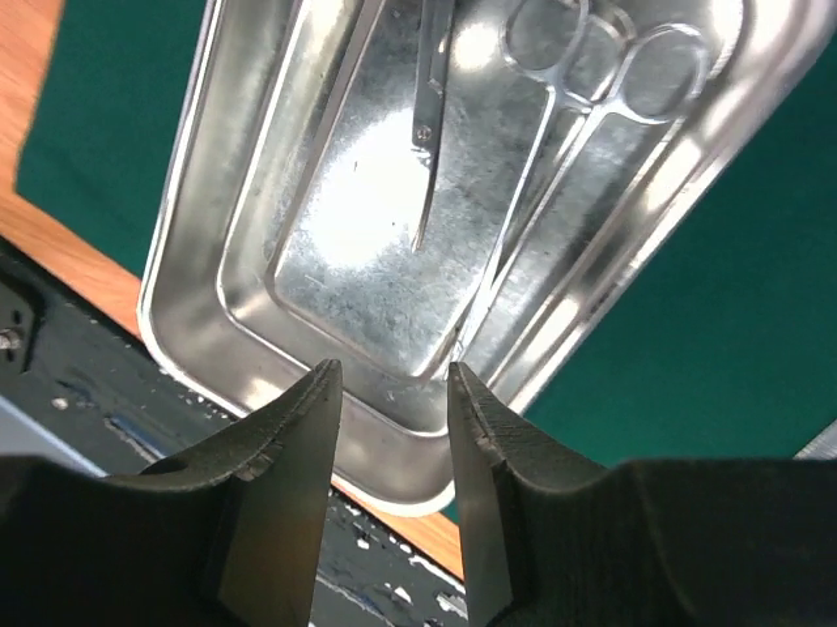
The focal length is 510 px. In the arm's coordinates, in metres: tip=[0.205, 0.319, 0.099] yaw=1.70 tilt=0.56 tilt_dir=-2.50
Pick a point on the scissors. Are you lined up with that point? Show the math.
Scissors: pixel (563, 98)
Where the gripper would land: (455, 287)
Offset right in the image ≈ 0.037 m
Offset up in the image ≈ 0.077 m
Image right, in the arm's axes = (cos(yaw), sin(yaw)) = (cos(1.70), sin(1.70)) = (-0.129, 0.992)
Image up, in the arm's axes = (-sin(yaw), cos(yaw)) = (-0.992, -0.129)
Move = offset right × image right + offset up × image up = 0.037 × (-0.129, 0.992) + 0.077 × (-0.992, -0.129) = (-0.081, 0.027) m
Target = tip + move = (0.205, 0.319) + (-0.081, 0.027) = (0.124, 0.346) m
Length of the move = √((-0.081)² + 0.027²) = 0.085 m
Lined up (within 0.02 m)? 0.085 ≥ 0.02, so no
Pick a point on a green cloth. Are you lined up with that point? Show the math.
Green cloth: pixel (710, 359)
Where the gripper would land: (455, 287)
Offset right in the image ≈ 0.104 m
Offset up in the image ≈ -0.019 m
Image right, in the arm's axes = (cos(yaw), sin(yaw)) = (cos(1.70), sin(1.70)) = (-0.129, 0.992)
Image up, in the arm's axes = (-sin(yaw), cos(yaw)) = (-0.992, -0.129)
Move = offset right × image right + offset up × image up = 0.104 × (-0.129, 0.992) + (-0.019) × (-0.992, -0.129) = (0.005, 0.106) m
Target = tip + move = (0.205, 0.319) + (0.005, 0.106) = (0.210, 0.425) m
Length of the move = √(0.005² + 0.106²) = 0.106 m
Lined up (within 0.02 m)? 0.106 ≥ 0.02, so no
